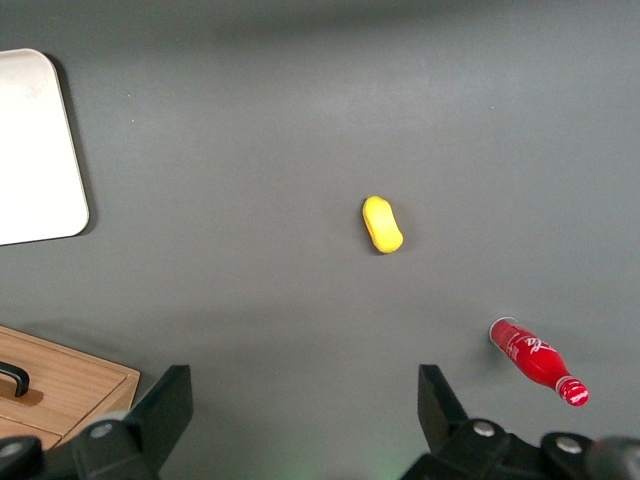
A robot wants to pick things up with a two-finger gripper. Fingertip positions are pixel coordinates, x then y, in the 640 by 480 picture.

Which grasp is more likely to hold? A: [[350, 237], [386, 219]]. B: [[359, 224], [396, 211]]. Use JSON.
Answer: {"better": "B", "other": "finger_hits_object"}

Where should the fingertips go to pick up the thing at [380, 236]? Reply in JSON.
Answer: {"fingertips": [[360, 231], [398, 216]]}

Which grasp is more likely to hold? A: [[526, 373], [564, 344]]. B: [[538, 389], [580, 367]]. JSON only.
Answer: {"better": "B", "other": "misses"}

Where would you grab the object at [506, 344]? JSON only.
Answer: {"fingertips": [[543, 389], [576, 370]]}

